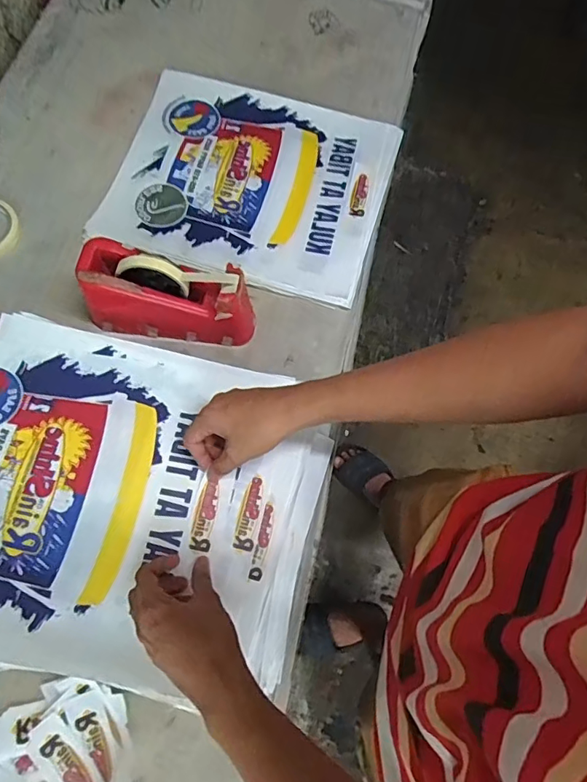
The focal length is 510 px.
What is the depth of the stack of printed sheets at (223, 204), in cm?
74.3
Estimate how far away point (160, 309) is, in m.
0.576
